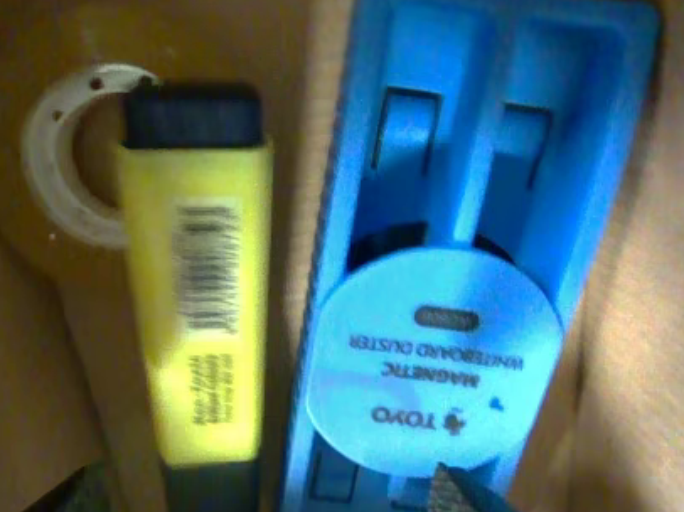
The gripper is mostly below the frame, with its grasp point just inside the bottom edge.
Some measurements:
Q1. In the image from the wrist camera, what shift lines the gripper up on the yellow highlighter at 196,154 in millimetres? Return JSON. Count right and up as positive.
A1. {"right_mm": -12, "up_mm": 56}

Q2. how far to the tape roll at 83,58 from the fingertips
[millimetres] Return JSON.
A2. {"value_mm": 87}

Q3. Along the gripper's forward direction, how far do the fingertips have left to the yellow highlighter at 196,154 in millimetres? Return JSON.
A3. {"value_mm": 13}

